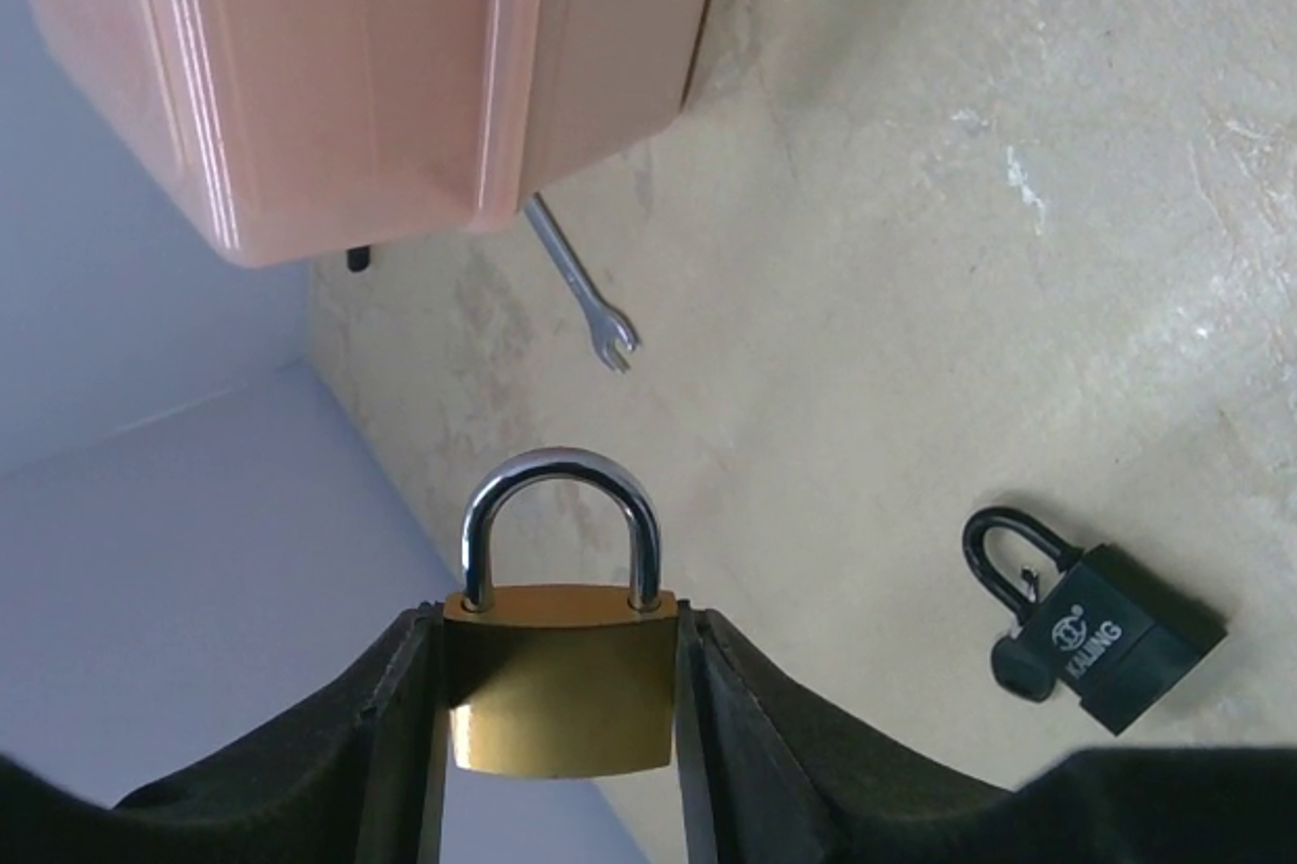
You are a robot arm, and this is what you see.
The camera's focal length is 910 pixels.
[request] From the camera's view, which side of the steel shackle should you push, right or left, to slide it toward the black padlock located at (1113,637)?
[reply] Left.
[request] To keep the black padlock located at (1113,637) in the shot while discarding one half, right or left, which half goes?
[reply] Left.
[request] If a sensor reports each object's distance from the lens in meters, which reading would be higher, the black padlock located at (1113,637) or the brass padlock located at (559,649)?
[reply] The black padlock.
